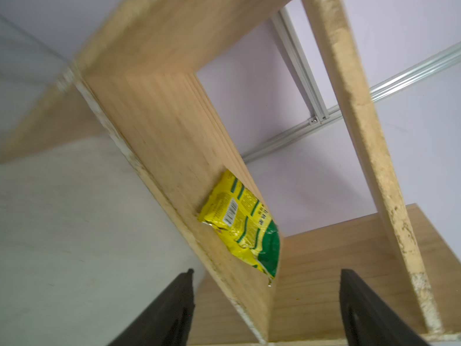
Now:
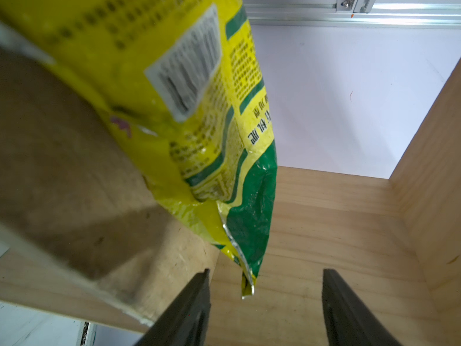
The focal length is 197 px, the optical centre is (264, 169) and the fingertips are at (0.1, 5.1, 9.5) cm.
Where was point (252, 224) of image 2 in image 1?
[269, 257]
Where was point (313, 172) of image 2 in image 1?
[326, 227]
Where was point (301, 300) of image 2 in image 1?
[322, 305]
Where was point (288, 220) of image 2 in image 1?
[312, 263]
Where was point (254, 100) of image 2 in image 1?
[256, 208]
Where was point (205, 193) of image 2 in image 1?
[243, 244]
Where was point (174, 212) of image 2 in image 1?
[237, 256]
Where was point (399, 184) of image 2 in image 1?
[379, 213]
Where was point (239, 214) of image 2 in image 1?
[263, 254]
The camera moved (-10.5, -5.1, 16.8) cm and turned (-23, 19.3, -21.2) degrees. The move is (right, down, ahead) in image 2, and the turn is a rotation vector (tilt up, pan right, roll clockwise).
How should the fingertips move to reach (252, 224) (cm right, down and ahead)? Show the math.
Same point in image 1: (269, 257)
Lens distortion: small
With the camera's turn undone = (269, 257) rotated by (23, -19.3, 21.2) degrees = (186, 160)
Parallax in x = 186 - 252 = -66 px
Pixels from centre = 186 - 264 = -78 px
Depth = (focal length * move right - pixels from centre * move ahead) / parallax = (197 * (-10.5) - (-78) * 16.8) / (-66) = (-2068.5 - (-1310.4)) / (-66) = -758.1 / (-66) = 11.5 cm
Right of the camera ~ -0.7 cm
Down from the camera ~ 3.0 cm
Offset = (right, down, depth) - fingertips = (-0.7, 3.0, 11.5) - (0.1, 5.1, 9.5) = (-0.8, -2.1, 2.0) cm
Between the fingers? no
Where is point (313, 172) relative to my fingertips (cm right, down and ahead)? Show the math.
Same point in image 1: (326, 227)
Lens distortion: small
With the camera's turn undone = (326, 227) rotated by (23, -19.3, 21.2) degrees = (248, 152)
Parallax in x = 248 - 313 = -65 px
Pixels from centre = 248 - 264 = -16 px
Depth = (focal length * move right - pixels from centre * move ahead) / parallax = (197 * (-10.5) - (-16) * 16.8) / (-65) = (-2068.5 - (-268.8)) / (-65) = -1799.7 / (-65) = 27.7 cm
Right of the camera = (x - centre x) * depth / focal length = (313 - 264) * 27.7 / 197 = 6.9 cm
Down from the camera = (y - centre y) * depth / focal length = (172 - 169) * 27.7 / 197 = 0.4 cm
Offset = (right, down, depth) - fingertips = (6.9, 0.4, 27.7) - (0.1, 5.1, 9.5) = (6.8, -4.7, 18.2) cm
Between the fingers? no
